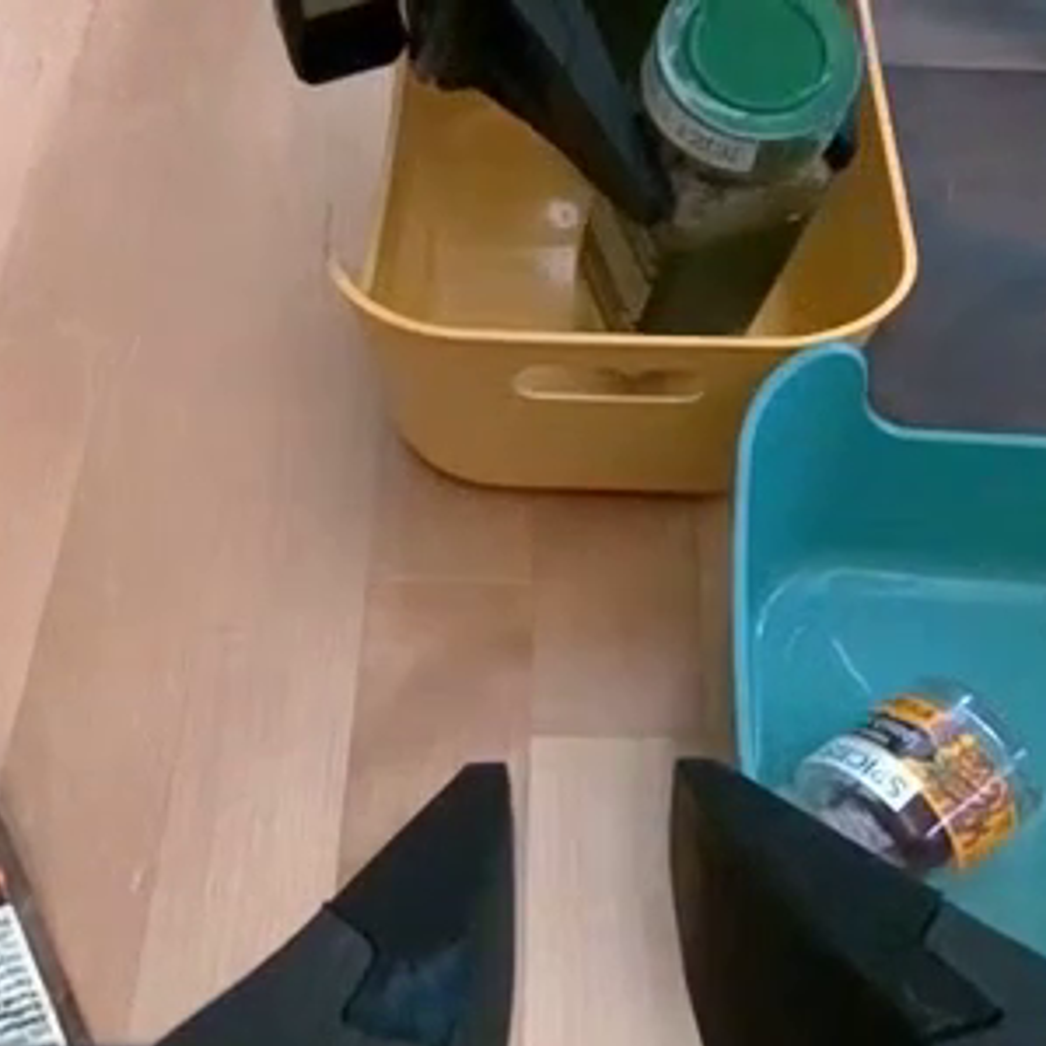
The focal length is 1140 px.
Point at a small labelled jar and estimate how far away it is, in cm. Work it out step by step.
Pixel: (914, 785)
Edges: (864, 717), (978, 859)
Size in the image = sqrt((978 - 864)^2 + (859 - 717)^2) = 182 px
Real size ≈ 3.9 cm
Distance from the camera = focal length * real size / size in the image = 1140 * 3.9 / 182 = 24.4 cm
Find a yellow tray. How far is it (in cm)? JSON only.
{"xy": [540, 404], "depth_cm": 30.1}
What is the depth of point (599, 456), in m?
0.322
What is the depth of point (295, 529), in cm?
34.6
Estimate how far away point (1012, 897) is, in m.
0.276
